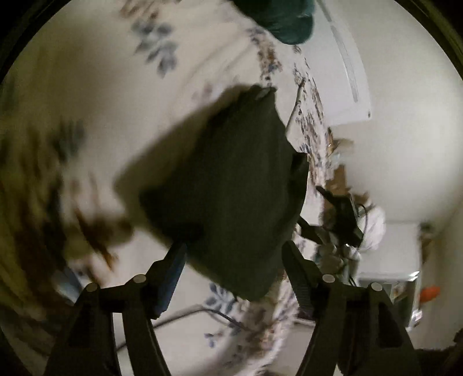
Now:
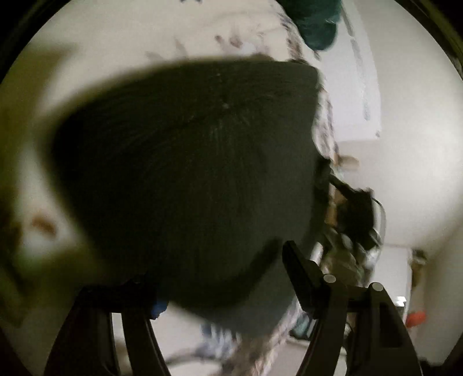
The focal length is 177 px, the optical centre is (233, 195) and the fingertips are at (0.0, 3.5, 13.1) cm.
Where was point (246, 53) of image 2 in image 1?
[216, 95]
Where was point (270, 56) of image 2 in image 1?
[240, 84]
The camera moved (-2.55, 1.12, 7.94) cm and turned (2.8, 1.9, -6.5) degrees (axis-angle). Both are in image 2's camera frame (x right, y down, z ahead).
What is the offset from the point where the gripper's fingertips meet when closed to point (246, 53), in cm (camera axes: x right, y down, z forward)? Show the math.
Match in image 1: (216, 95)
Lens distortion: too large to triangulate
Estimated depth ≈ 12.2 cm
Right of the camera ≈ 1.2 cm
Down from the camera ≈ -12.8 cm
Offset = (right, down, depth) − fingertips = (1.2, -12.8, 12.2) − (0.0, 3.5, 13.1) = (1.2, -16.3, -0.9) cm
Between the fingers? no
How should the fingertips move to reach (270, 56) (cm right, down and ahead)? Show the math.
Match in image 1: (240, 84)
Lens distortion: too large to triangulate
Estimated depth ≈ 16.5 cm
Right of the camera ≈ 4.6 cm
Down from the camera ≈ -17.0 cm
Offset = (right, down, depth) − fingertips = (4.6, -17.0, 16.5) − (0.0, 3.5, 13.1) = (4.6, -20.5, 3.4) cm
Between the fingers? no
